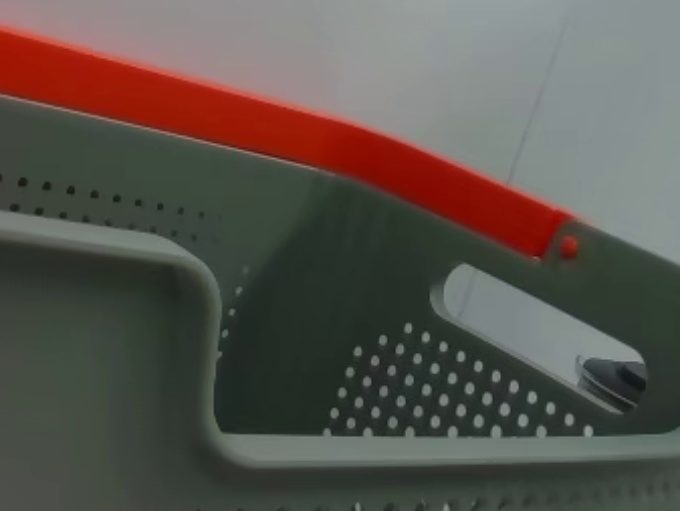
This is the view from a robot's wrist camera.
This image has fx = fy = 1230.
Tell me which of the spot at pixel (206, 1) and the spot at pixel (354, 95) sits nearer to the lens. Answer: The spot at pixel (206, 1).
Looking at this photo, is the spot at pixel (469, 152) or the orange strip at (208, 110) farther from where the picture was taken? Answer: The spot at pixel (469, 152).
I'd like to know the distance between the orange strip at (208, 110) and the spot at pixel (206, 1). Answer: 4.4 cm.
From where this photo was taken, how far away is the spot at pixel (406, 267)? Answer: 53.9 cm.
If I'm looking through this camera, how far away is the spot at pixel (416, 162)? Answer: 54.3 cm.
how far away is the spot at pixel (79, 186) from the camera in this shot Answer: 48.0 cm.
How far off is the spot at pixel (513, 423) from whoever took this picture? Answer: 49.9 cm.
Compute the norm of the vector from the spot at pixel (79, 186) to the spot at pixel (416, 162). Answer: 14.8 cm.
